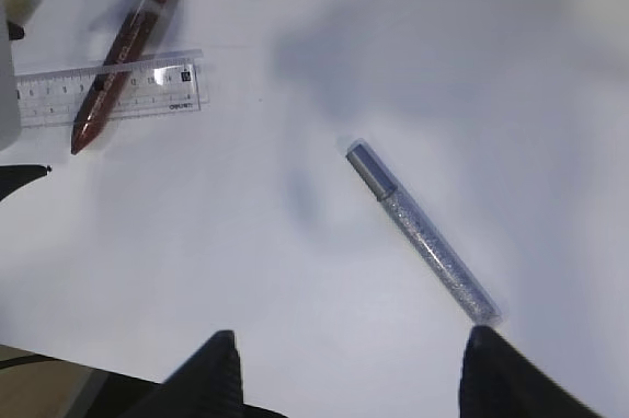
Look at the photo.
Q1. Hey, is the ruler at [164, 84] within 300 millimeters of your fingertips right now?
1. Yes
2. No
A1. 1

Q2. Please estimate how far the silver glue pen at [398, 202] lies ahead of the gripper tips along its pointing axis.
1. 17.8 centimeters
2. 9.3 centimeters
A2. 1

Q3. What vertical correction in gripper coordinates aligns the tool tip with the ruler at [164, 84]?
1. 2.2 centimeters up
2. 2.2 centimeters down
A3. 1

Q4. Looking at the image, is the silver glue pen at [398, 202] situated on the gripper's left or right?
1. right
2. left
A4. 1

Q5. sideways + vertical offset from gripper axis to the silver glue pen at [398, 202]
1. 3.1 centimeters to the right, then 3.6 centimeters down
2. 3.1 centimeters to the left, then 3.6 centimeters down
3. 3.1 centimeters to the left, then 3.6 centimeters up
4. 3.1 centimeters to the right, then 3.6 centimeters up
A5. 1

